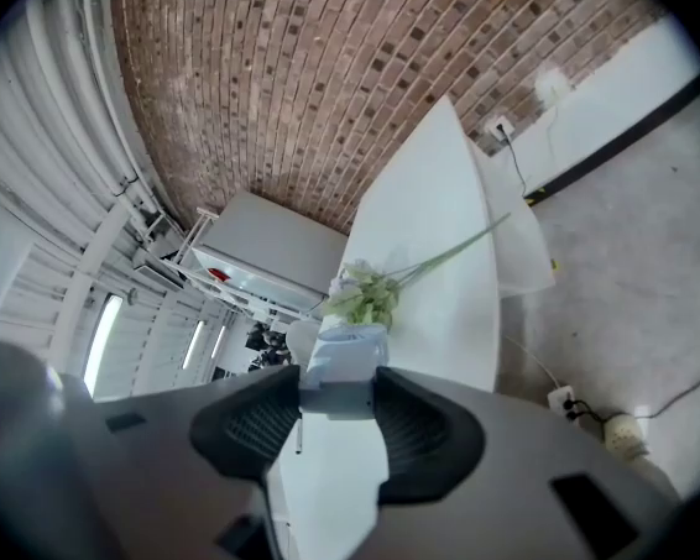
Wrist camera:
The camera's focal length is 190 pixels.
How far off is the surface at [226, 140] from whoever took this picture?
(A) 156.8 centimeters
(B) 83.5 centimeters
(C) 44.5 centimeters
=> B
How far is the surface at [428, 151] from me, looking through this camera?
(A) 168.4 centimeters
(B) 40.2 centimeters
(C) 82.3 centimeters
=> B
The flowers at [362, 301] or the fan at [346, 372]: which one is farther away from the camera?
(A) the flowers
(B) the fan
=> A
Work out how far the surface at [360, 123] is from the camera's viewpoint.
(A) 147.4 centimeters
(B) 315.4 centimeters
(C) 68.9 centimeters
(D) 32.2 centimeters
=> C
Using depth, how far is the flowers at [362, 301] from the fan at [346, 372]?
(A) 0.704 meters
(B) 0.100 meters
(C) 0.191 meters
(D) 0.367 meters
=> C
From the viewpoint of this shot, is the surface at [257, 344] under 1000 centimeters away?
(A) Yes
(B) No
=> A
